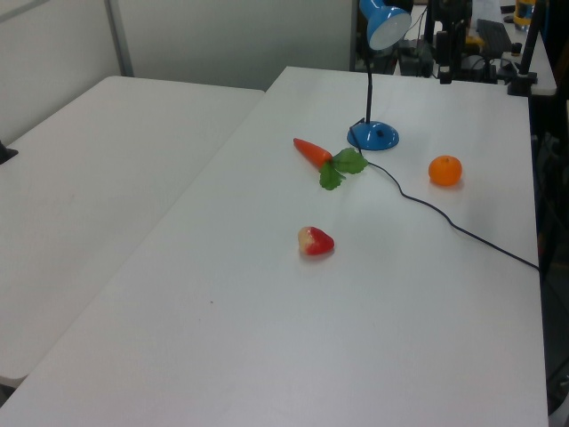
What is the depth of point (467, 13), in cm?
100.1
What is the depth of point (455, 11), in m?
0.99
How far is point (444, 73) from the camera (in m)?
1.04
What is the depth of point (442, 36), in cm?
99.3
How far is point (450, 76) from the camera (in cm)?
104.0
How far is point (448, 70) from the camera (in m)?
1.03
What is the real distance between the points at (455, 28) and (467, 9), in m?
0.04
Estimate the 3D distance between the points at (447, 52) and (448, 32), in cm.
3.4
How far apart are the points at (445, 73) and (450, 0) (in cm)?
13.0
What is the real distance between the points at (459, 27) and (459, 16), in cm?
5.6
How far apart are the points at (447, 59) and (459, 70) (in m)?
0.12
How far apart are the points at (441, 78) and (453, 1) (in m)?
0.14
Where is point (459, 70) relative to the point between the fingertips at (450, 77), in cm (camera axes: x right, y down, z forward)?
2.6, -2.1, 2.6
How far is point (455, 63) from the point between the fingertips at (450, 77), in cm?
4.6
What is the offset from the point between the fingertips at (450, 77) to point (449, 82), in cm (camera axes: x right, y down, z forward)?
-1.5, 1.9, -4.2
